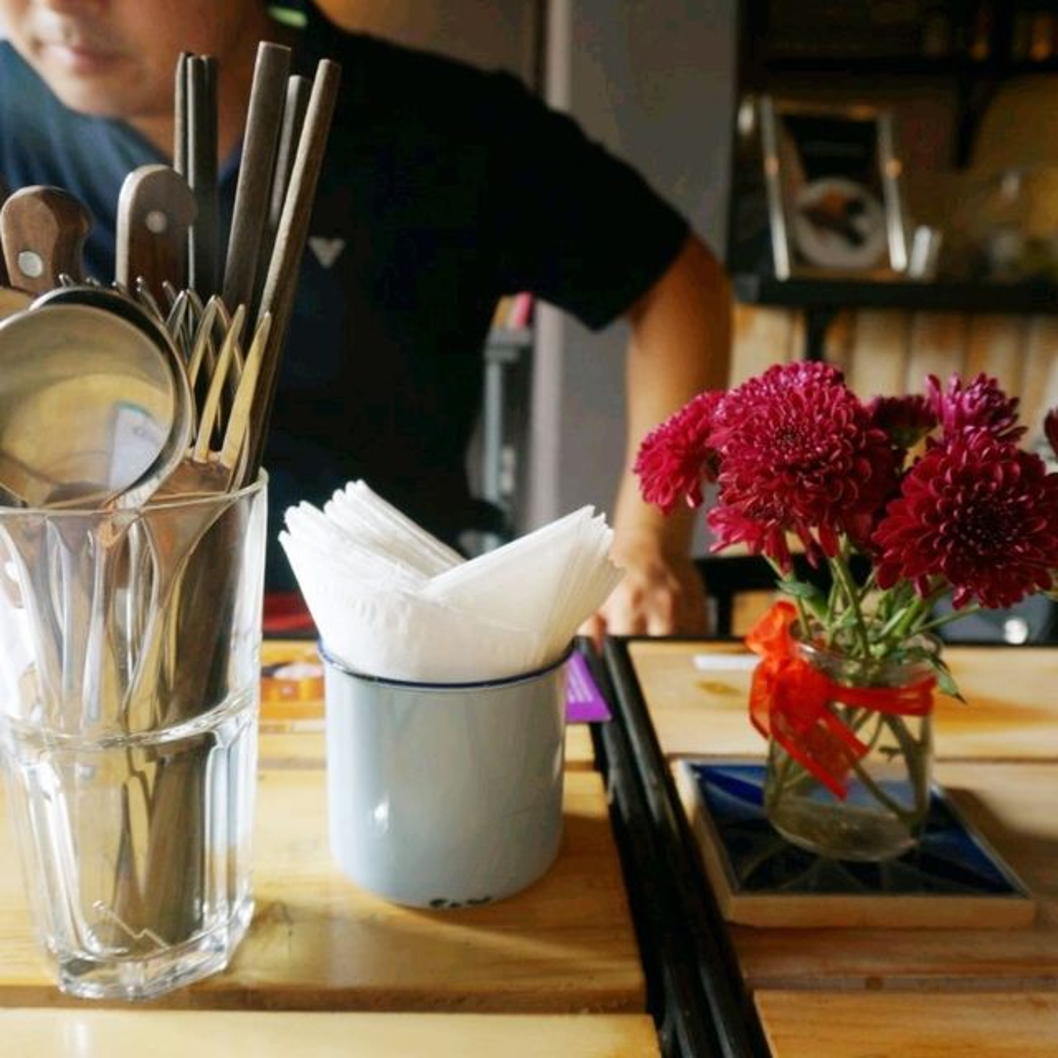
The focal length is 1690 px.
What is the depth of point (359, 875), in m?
0.60
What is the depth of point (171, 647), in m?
0.54
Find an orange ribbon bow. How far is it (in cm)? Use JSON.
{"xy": [810, 700], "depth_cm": 60.9}
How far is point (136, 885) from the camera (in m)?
0.54
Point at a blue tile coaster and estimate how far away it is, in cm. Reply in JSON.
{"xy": [840, 883], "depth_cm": 60.1}
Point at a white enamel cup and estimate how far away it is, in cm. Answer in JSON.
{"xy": [443, 782], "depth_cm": 58.0}
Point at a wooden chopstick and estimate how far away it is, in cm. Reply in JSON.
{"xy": [290, 248], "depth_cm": 54.8}
